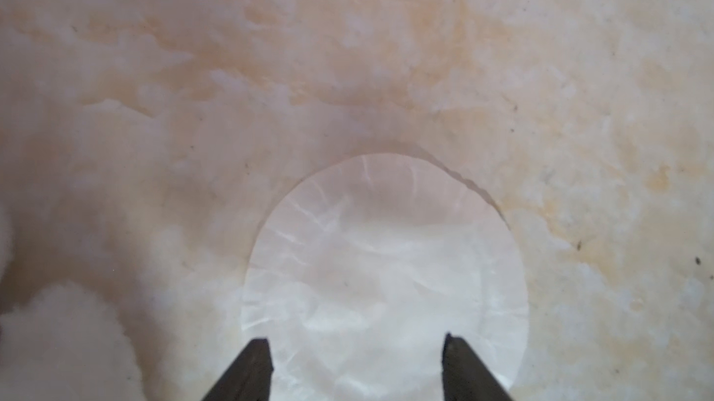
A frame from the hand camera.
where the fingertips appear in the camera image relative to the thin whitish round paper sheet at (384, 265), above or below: below
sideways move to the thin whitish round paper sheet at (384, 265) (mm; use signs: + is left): -13
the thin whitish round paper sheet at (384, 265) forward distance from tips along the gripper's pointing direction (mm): 48
